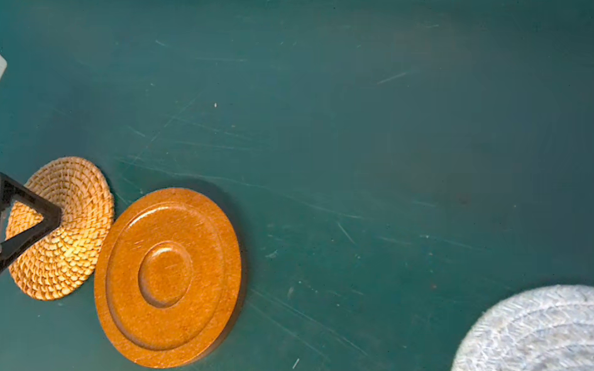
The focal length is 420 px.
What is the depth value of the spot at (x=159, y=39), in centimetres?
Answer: The camera is 33.5 centimetres from the spot at (x=159, y=39).
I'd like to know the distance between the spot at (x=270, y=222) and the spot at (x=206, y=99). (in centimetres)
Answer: Around 10.3 centimetres.
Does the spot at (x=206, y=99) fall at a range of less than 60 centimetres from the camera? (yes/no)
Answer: Yes
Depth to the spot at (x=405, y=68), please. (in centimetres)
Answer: I'd estimate 27.9 centimetres.
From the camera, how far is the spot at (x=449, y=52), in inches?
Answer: Approximately 10.9 inches.
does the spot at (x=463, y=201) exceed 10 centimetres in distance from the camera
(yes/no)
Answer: Yes
